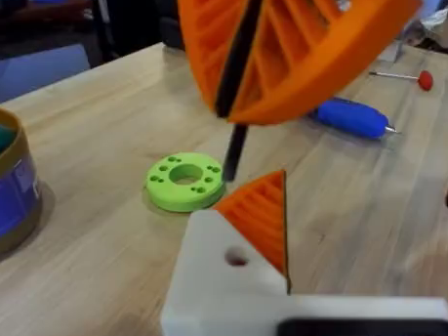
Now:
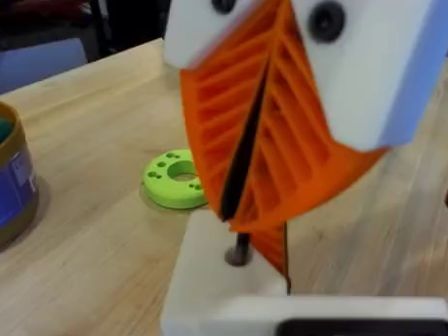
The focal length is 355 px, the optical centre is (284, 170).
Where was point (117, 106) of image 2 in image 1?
[119, 111]
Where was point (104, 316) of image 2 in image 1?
[108, 321]
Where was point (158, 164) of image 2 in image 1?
[160, 168]
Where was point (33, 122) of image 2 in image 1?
[36, 129]
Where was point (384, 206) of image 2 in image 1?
[386, 206]
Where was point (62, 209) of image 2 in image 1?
[66, 214]
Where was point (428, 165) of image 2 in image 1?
[430, 164]
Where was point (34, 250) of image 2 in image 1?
[39, 256]
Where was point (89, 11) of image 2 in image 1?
[91, 16]
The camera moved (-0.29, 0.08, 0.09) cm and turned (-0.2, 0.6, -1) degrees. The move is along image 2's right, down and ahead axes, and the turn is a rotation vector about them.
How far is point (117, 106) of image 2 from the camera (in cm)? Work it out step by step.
In image 1: (119, 111)
Lens distortion: small
With the camera's turn undone = (119, 111) rotated by (0.2, -0.6, 1) degrees = (115, 107)
Parallax in x = 115 - 117 = -2 px, too small to triangulate
Depth by eye ≈ 54.4 cm
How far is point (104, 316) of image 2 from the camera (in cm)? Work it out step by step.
In image 1: (108, 321)
Lens distortion: small
With the camera's turn undone = (108, 321) rotated by (0.2, -0.6, 1) degrees = (101, 317)
Parallax in x = 101 - 104 = -3 px, too small to triangulate
Depth by eye ≈ 28.6 cm
